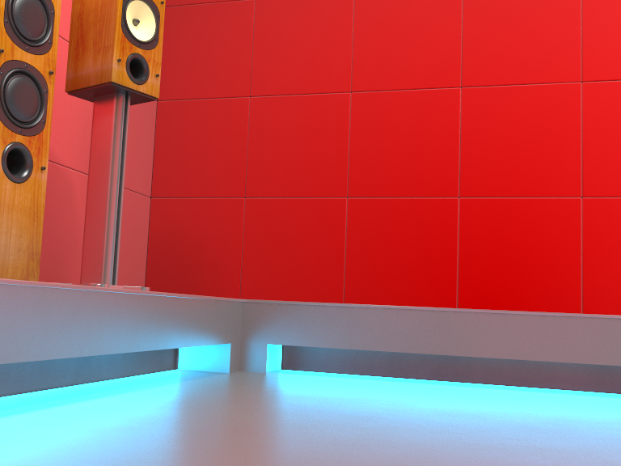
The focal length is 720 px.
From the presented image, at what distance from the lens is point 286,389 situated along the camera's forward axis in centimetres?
201

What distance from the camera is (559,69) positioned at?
3.17 m

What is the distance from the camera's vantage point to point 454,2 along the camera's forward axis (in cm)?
331

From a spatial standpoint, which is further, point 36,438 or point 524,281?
point 524,281

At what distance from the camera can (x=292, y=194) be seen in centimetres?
339

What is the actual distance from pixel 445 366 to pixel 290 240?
108 centimetres

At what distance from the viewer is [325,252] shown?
3.32m

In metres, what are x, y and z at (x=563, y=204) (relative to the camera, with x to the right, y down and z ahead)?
(1.07, -0.12, 3.10)

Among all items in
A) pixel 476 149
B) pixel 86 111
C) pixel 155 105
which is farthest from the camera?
pixel 155 105

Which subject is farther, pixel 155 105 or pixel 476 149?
pixel 155 105

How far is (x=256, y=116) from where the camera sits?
11.4 ft

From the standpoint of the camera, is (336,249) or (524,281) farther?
(336,249)

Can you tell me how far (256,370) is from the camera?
2506mm

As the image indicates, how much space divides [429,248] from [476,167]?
0.41 meters

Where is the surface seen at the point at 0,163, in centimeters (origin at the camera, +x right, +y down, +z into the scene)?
(-73, -17, 166)

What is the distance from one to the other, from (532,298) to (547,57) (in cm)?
105

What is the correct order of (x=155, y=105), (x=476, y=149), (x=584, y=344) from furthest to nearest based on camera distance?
(x=155, y=105) > (x=476, y=149) > (x=584, y=344)

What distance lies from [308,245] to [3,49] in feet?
6.19

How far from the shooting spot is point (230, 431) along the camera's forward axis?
4.20 feet

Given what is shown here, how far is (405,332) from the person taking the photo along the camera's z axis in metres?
2.40

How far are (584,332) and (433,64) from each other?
151 centimetres

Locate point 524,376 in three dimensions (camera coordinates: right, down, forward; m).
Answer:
(0.73, 0.49, 2.49)

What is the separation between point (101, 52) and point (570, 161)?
1991mm
